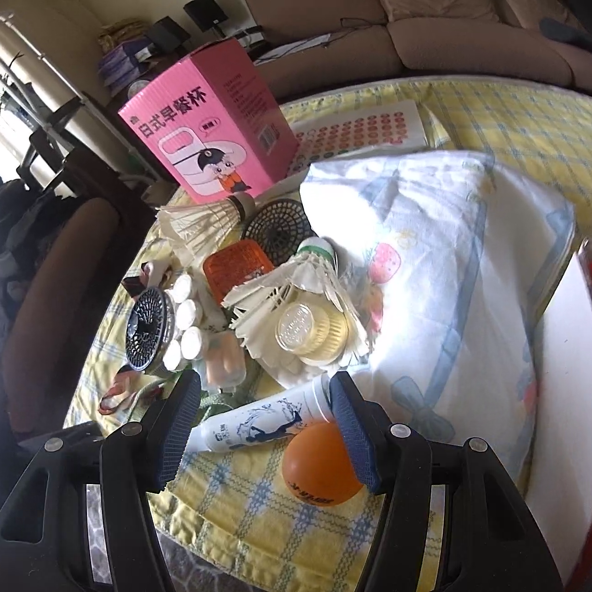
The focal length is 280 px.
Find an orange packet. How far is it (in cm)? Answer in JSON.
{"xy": [236, 266], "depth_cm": 19.3}
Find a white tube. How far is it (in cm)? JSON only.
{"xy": [262, 426], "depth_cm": 12.8}
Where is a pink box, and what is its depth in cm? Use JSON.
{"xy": [211, 132], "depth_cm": 20.3}
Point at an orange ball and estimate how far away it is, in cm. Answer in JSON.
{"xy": [318, 465], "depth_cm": 9.5}
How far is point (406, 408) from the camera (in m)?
0.094
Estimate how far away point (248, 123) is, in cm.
20.4
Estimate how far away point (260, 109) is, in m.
0.218
